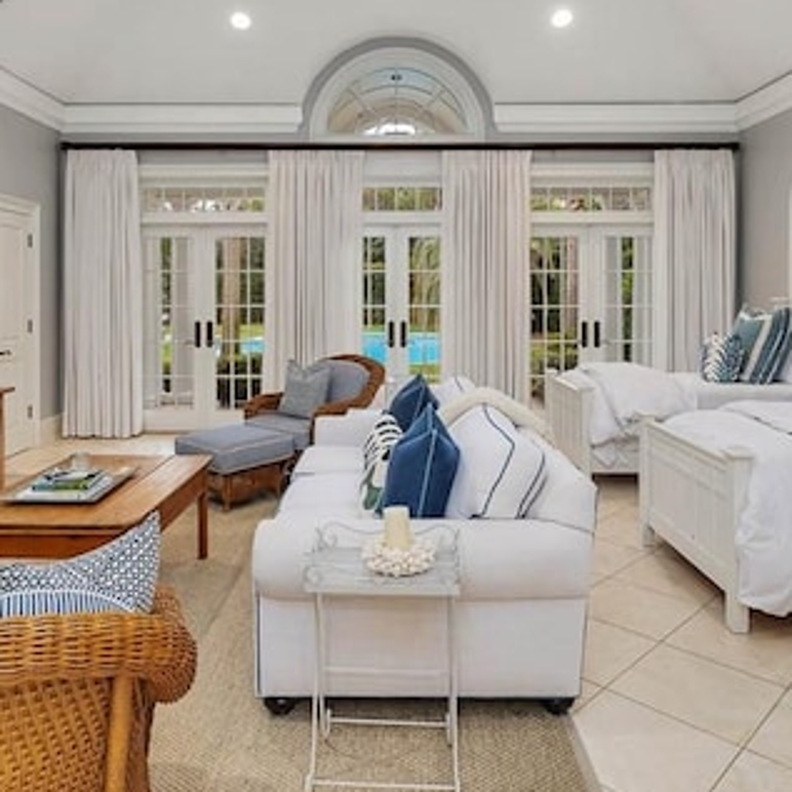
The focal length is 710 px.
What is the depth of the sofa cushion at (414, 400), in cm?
313.7
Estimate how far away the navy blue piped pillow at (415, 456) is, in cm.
236.7
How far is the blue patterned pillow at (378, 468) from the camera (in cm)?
286.5
